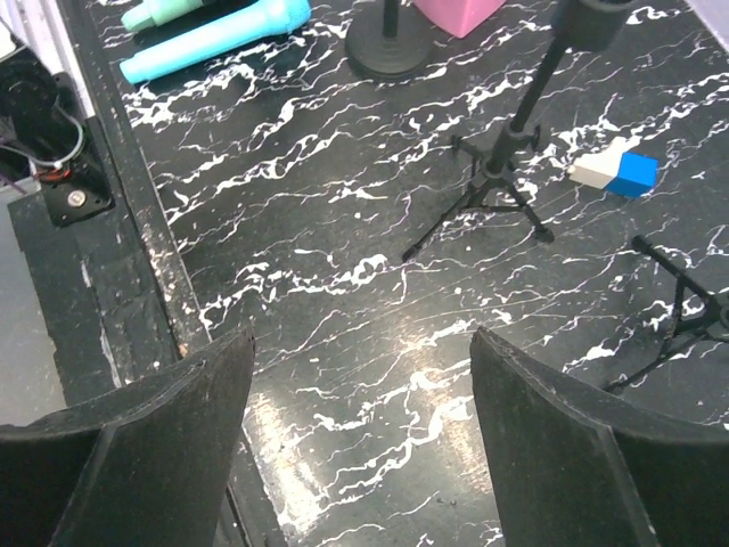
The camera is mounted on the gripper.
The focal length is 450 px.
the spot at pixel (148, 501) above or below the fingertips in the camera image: Below.
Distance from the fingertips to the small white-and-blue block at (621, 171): 44.3 cm.
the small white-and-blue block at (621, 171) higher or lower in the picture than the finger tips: Higher.
